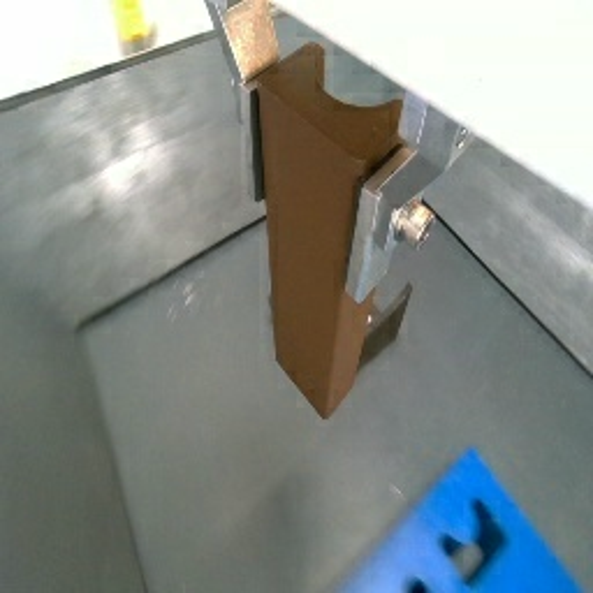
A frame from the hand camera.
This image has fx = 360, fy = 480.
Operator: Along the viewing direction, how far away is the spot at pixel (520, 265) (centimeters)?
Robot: 47.6 centimeters
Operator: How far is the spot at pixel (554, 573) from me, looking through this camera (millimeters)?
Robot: 283 millimeters
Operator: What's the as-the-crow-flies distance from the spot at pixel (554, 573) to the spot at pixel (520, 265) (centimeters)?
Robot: 29.1 centimeters
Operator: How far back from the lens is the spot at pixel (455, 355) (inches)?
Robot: 17.2 inches
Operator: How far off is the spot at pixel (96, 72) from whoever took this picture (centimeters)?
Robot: 74.2 centimeters
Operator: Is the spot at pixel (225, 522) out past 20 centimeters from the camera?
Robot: yes
